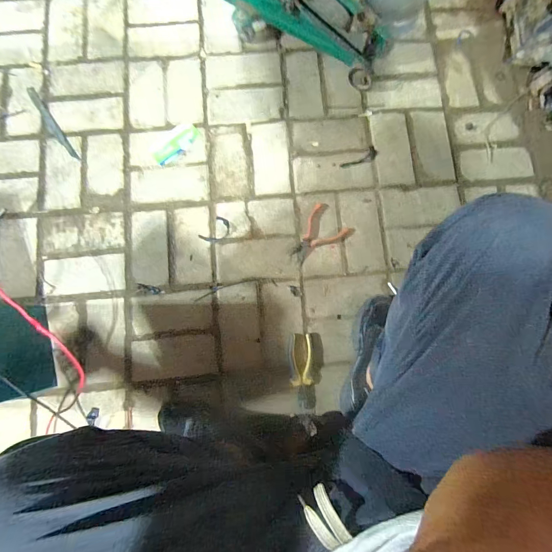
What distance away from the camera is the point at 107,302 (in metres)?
0.699

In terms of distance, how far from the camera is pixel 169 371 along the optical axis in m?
0.681

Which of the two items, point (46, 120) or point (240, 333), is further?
point (46, 120)

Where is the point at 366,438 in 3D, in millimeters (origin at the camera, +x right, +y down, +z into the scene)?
(103, 184, 356)

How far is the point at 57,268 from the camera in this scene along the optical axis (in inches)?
27.99

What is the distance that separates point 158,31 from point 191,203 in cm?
46.6

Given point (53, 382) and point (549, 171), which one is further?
point (549, 171)

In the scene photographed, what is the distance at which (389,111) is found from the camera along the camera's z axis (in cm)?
77.3

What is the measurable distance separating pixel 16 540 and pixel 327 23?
37.47 inches

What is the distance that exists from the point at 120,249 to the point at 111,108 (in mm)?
359

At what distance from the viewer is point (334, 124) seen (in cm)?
77.1

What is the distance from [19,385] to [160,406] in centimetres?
26.2

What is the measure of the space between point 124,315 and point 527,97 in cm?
110.2

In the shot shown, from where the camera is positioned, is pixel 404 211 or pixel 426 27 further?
pixel 426 27

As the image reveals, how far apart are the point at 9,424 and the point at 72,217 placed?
0.476 meters

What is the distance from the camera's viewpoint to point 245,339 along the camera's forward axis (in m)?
0.690

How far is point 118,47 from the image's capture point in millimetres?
787

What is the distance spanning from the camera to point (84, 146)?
0.753m

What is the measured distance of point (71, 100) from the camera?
77.1cm

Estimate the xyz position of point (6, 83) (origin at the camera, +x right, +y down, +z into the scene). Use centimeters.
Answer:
(-65.8, -47.1, 77.0)

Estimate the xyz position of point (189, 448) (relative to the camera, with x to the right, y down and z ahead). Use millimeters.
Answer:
(-107, 213, 388)
